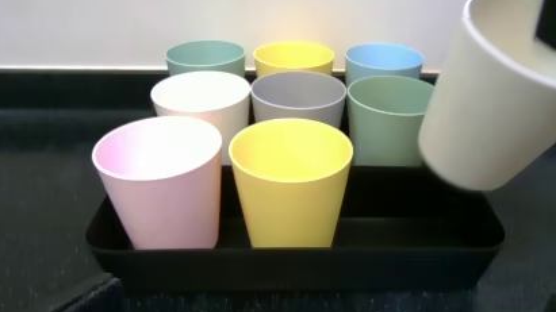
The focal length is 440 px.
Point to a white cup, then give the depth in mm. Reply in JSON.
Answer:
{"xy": [516, 92], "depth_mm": 167}

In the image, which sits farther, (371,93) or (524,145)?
(371,93)

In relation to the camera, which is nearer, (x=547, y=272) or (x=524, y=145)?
(x=524, y=145)

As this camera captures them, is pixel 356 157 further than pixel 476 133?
Yes

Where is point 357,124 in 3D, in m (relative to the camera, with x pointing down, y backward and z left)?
(-0.023, -0.324, -0.060)

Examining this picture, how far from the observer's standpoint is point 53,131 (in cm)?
46.7

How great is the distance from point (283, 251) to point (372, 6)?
0.296m

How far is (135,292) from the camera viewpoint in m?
0.285

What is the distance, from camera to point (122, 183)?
0.804 ft

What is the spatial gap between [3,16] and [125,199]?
1.075ft

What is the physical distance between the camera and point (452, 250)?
24.8cm

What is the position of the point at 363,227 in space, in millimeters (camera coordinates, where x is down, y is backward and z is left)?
(54, -326, -65)

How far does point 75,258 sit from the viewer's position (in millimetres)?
315

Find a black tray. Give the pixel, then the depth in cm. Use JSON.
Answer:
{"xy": [294, 262], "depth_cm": 26.0}

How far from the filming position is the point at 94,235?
27.5cm

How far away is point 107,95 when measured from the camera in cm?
49.2

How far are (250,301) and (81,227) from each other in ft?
0.497

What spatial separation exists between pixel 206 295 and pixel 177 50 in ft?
0.772

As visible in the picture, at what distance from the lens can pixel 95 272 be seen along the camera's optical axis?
30.3 centimetres
